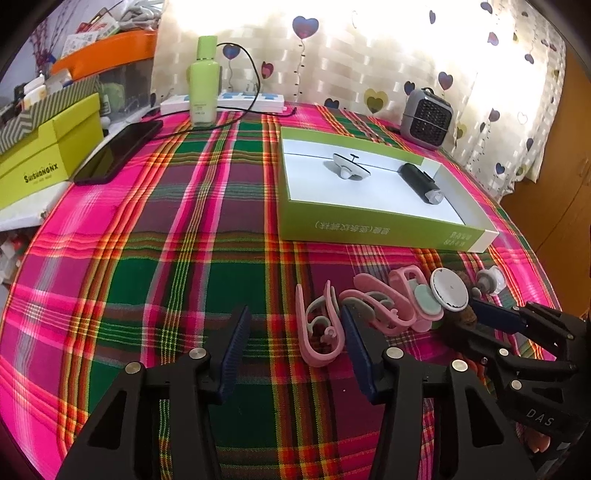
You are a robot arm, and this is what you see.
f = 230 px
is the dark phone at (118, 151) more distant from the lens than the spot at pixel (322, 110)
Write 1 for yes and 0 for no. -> 0
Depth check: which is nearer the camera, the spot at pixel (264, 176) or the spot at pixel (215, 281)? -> That would be the spot at pixel (215, 281).
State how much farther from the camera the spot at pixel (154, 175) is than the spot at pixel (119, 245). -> 2.5 inches, approximately.
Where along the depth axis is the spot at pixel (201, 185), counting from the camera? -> The camera is 7.7 inches from the spot at pixel (201, 185).
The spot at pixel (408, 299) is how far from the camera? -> About 5.0 inches from the camera.
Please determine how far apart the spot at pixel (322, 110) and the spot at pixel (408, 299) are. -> roughly 18.7 inches
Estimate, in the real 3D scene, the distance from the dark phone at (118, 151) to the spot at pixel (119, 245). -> I get 6.8 inches.
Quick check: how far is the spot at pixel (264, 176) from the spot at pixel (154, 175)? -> Close to 4.8 inches.
